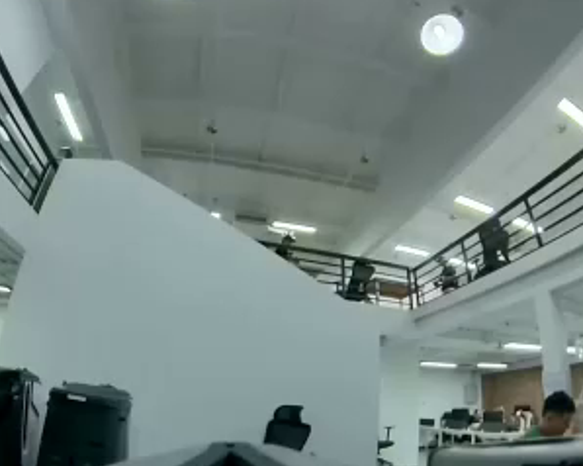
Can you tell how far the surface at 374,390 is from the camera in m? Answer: 2.69 metres
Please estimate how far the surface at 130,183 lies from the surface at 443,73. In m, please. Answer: 5.00 metres
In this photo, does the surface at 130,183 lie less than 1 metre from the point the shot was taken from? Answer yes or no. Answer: no
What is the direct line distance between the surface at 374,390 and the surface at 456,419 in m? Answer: 5.93 metres
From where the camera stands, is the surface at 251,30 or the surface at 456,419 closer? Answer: the surface at 251,30
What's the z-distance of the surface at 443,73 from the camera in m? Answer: 4.65 metres
